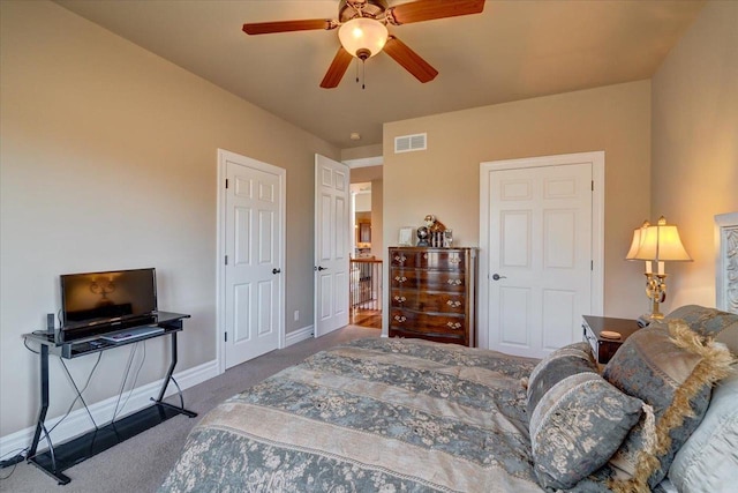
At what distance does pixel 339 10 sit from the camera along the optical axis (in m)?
1.97

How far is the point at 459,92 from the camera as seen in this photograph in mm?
3393

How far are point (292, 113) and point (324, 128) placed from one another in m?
0.59

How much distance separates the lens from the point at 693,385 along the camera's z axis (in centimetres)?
88

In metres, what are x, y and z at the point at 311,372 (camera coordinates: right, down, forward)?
(-0.28, 0.61, 1.62)

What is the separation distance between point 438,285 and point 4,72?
347cm

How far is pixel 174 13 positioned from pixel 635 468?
321 centimetres

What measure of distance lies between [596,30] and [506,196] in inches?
63.6

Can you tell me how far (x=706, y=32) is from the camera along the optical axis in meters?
2.12

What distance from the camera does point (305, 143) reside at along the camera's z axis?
4484 mm

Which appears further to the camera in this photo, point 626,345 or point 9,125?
point 9,125

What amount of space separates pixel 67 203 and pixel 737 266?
12.8 feet

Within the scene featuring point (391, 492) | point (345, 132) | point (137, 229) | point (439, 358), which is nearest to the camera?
point (391, 492)

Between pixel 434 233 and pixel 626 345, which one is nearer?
pixel 626 345

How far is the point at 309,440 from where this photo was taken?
1.07m

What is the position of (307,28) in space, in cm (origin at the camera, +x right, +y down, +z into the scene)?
(-35, -123, 188)

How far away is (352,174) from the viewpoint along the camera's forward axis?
24.3ft

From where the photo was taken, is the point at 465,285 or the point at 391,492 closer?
the point at 391,492

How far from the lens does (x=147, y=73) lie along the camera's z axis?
2.68 m

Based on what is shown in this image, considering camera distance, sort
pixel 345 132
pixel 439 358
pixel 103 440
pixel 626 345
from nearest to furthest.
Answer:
pixel 626 345, pixel 439 358, pixel 103 440, pixel 345 132

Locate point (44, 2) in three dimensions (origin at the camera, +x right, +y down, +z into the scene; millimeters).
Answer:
(-2039, -1528, 2102)

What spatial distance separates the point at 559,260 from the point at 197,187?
3.63 metres

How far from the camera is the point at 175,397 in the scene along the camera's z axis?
2811 millimetres
